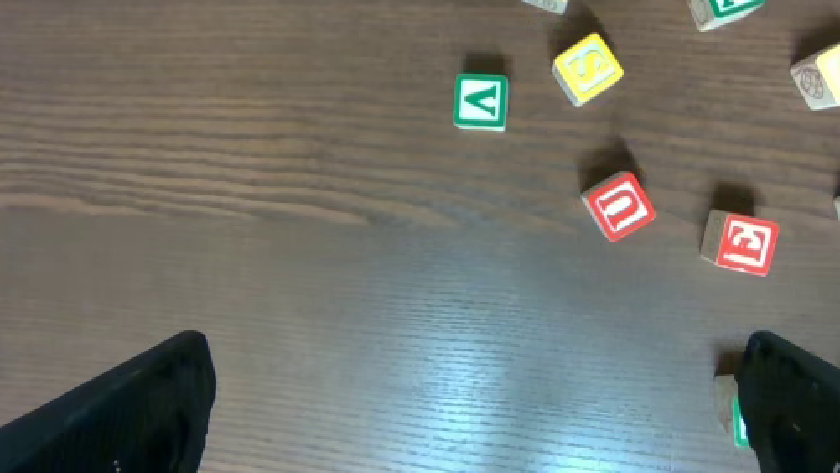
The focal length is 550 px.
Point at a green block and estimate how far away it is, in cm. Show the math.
Pixel: (483, 93)
Edge pixels: (479, 130), (483, 74)
Size in the image = √((483 - 479)² + (130 - 74)²) = 56 px
True size ≈ 3.2 cm
Depth = focal length × true size / size in the image = 550 × 3.2 / 56 = 31.4 cm
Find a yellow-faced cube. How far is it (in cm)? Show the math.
Pixel: (587, 69)
Edge pixels: (562, 86), (611, 53)
Size in the image = √((611 - 562)² + (86 - 53)²) = 59 px
True size ≈ 3.3 cm
Depth = focal length × true size / size in the image = 550 × 3.3 / 59 = 30.8 cm
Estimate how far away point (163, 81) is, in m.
0.369
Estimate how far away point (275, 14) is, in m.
0.361
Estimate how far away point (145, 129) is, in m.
0.370
